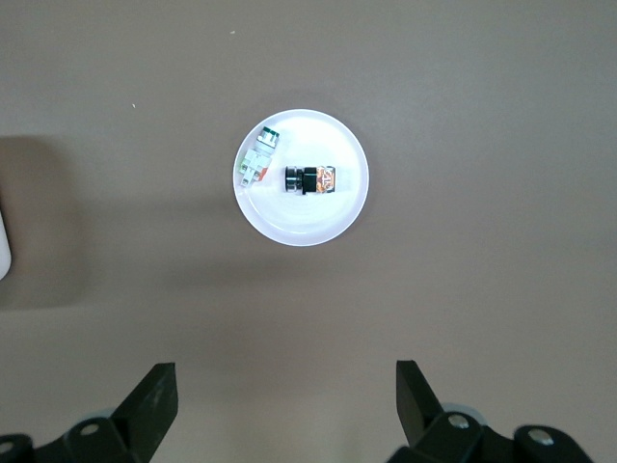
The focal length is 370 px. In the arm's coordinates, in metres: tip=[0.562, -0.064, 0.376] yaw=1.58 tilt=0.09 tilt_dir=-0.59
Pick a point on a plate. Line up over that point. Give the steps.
Plate: pixel (294, 219)
Where the gripper would land: (313, 224)
Gap right in the picture ≈ -0.028 m
Gap up in the picture ≈ 0.007 m
Picture right, in the arm's axes = (cos(yaw), sin(yaw)) = (cos(1.58), sin(1.58)) = (-0.009, 1.000)
Picture up, in the arm's axes = (-sin(yaw), cos(yaw)) = (-1.000, -0.009)
Move = gap right · picture right + gap up · picture up = -0.028 · (-0.009, 1.000) + 0.007 · (-1.000, -0.009) = (-0.007, -0.028) m
New position = tip + move = (0.562, -0.064) + (-0.007, -0.028) = (0.555, -0.092) m
Length of the move = √((-0.007)² + (-0.028)²) = 0.029 m
Lined up to begin with (within 0.02 m)? 0.029 ≥ 0.02, so no
